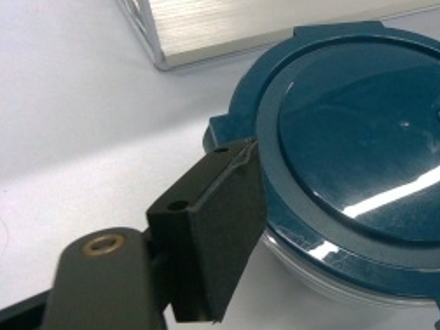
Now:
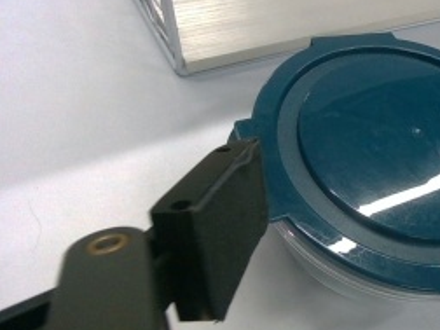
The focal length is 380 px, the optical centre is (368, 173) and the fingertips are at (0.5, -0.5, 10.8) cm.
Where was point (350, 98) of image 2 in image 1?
[334, 91]
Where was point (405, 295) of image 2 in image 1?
[393, 302]
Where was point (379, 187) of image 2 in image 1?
[365, 186]
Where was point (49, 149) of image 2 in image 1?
[19, 150]
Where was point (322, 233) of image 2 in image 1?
[302, 237]
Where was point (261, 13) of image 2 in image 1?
[245, 2]
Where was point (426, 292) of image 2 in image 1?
[416, 299]
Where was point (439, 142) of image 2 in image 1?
[429, 136]
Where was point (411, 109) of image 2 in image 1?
[400, 101]
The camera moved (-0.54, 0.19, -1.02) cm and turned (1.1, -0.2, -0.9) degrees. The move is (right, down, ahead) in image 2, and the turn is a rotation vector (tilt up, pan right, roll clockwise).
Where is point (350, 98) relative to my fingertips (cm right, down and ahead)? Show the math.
Match in image 1: (334, 91)
Lens distortion: small
Corrected for the turn = (334, 91) rotated by (-1.1, 0.2, 0.9) degrees = (337, 98)
Shift in x = 337 - 350 = -13 px
Pixels from centre = 337 - 368 = -31 px
Depth = (focal length * move right - pixels from centre * move ahead) / shift = (380 * (-0.54) - (-31) * (-1.02)) / (-13) = (-205.2 - 31.62) / (-13) = -236.82 / (-13) = 18.2 cm
Right of the camera = (x - centre x) * depth / focal length = (350 - 368) * 18.2 / 380 = -0.9 cm
Down from the camera = (y - centre y) * depth / focal length = (98 - 173) * 18.2 / 380 = -3.6 cm
Offset = (right, down, depth) - fingertips = (-0.9, -3.6, 18.2) - (0.5, -0.5, 10.8) = (-1.4, -3.1, 7.4) cm
Would the fingertips close on that exact spot? no
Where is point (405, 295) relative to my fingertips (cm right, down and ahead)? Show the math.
Match in image 1: (393, 302)
Lens distortion: small
Corrected for the turn = (393, 302) rotated by (-1.1, 0.2, 0.9) degrees = (392, 311)
Shift in y = 311 - 295 = 16 px
Pixels from centre = 311 - 173 = 138 px
Depth = (focal length * move down - pixels from centre * move ahead) / shift = (380 * 0.19 - 138 * (-1.02)) / 16 = (72.2 - (-140.76)) / 16 = 212.96 / 16 = 13.3 cm
Right of the camera = (x - centre x) * depth / focal length = (405 - 368) * 13.3 / 380 = 1.3 cm
Down from the camera = (y - centre y) * depth / focal length = (295 - 173) * 13.3 / 380 = 4.3 cm
Offset = (right, down, depth) - fingertips = (1.3, 4.3, 13.3) - (0.5, -0.5, 10.8) = (0.8, 4.8, 2.5) cm
Would the fingertips close on that exact spot? no
